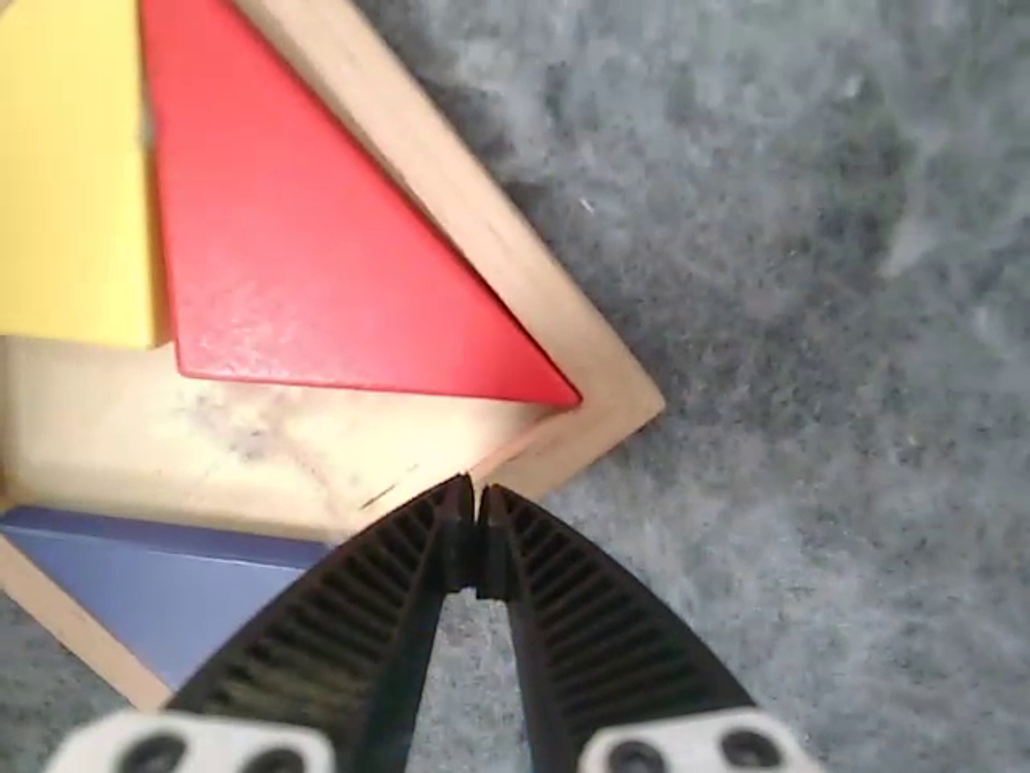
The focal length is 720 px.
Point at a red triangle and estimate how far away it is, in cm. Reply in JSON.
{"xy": [308, 276], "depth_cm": 11.8}
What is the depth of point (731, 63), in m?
0.114
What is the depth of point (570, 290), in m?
0.120
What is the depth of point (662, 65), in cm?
11.4
